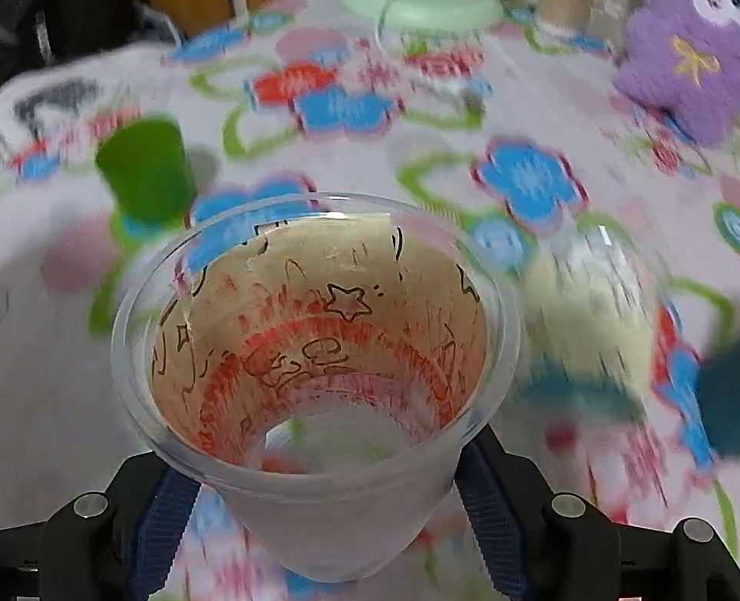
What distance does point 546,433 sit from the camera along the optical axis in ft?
0.66

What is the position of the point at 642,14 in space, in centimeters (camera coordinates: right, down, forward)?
(25.0, -25.0, 31.0)

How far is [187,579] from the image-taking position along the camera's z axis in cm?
15.9

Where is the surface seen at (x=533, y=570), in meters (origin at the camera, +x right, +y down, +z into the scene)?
(0.027, 0.043, 0.064)

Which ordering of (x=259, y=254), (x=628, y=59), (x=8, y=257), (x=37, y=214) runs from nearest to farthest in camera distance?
1. (x=259, y=254)
2. (x=8, y=257)
3. (x=37, y=214)
4. (x=628, y=59)

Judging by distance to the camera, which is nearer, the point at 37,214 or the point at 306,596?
the point at 306,596

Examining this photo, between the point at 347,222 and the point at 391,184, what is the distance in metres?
0.18

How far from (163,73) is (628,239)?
38.3 centimetres

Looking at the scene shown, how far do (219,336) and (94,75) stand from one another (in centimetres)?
63.5

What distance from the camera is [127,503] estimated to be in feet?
0.23

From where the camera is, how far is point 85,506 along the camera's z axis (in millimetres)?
66

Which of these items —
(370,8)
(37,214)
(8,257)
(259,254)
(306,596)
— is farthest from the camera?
(370,8)

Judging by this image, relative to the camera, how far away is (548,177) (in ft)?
0.94

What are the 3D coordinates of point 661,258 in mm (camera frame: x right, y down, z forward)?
(187, -26, 259)

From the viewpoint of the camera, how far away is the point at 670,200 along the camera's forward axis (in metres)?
0.29

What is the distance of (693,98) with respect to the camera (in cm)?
30.6

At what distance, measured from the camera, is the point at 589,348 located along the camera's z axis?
158 millimetres

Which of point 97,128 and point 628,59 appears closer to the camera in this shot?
point 97,128

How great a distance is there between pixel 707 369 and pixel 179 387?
26.1cm

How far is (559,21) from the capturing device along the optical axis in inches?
15.57

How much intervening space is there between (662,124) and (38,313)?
49.4 cm

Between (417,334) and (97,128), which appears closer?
(417,334)

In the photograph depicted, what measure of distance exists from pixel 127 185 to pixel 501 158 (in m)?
0.23
